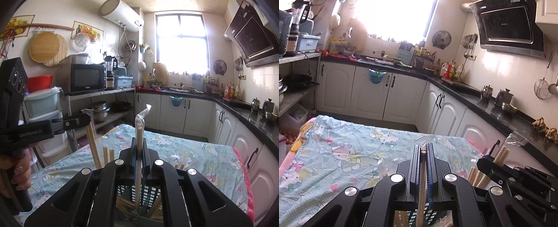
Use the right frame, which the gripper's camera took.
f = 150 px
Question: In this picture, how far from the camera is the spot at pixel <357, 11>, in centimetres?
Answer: 159.1

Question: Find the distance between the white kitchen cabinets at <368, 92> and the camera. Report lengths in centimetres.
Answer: 155.5

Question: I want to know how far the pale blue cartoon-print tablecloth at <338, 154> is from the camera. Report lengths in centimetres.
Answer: 40.3

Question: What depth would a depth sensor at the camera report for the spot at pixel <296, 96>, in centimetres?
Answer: 94.1

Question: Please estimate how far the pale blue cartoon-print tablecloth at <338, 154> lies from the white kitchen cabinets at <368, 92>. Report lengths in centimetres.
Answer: 124.3

